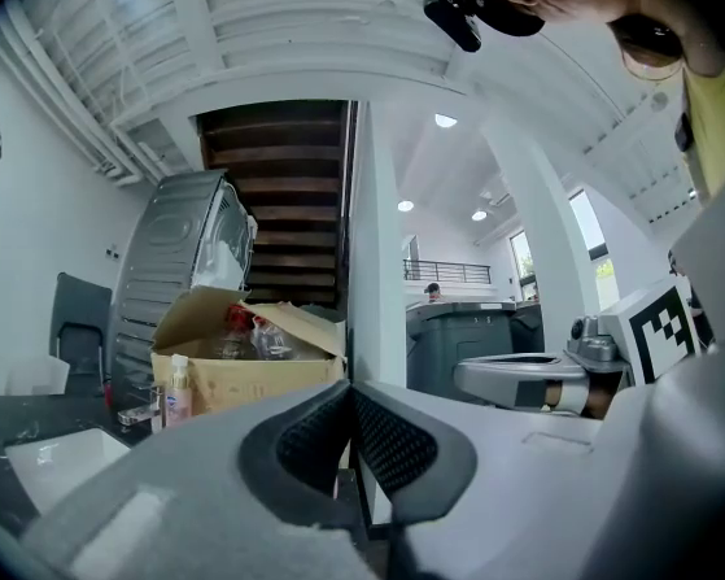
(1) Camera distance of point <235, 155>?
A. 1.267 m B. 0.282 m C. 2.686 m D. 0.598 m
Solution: A
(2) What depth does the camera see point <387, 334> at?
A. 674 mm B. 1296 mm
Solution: A
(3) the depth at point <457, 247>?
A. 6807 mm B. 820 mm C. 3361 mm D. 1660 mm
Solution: A
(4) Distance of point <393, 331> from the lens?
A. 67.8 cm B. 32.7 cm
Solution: A
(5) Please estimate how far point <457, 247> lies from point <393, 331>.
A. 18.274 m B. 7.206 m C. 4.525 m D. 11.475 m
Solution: B
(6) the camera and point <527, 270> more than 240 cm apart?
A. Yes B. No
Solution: A
